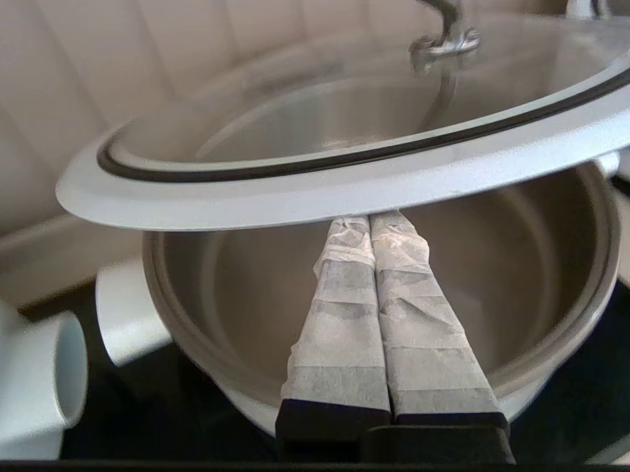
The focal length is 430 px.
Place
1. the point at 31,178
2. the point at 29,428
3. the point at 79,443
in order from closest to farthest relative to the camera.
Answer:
the point at 29,428 → the point at 79,443 → the point at 31,178

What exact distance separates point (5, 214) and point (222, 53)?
271 millimetres

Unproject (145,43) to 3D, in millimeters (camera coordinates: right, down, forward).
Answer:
(-134, -152, 344)

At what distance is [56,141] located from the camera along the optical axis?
39.3 centimetres

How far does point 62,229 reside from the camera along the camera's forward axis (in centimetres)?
44.6

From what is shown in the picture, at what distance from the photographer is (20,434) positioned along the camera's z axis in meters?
0.249

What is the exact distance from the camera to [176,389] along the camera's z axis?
13.26 inches

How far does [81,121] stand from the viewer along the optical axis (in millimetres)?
381

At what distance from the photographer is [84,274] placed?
429 millimetres

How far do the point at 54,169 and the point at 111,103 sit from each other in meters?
0.097

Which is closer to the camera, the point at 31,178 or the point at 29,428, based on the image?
the point at 29,428

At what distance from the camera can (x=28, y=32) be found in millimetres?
323

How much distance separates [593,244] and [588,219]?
0.021 metres

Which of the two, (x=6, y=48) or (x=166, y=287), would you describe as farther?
(x=6, y=48)

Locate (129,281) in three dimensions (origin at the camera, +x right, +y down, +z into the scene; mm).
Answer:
(-123, 30, 287)

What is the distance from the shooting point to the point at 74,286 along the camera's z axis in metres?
0.415

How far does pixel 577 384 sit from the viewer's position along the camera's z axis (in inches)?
12.37

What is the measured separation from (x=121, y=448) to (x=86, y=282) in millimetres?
171

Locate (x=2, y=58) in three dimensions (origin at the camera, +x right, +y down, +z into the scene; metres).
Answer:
(-0.237, -0.135, 0.334)

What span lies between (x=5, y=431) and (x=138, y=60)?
0.904 feet

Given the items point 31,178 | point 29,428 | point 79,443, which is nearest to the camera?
point 29,428

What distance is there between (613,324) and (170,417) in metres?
0.362

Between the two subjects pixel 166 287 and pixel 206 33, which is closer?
pixel 166 287
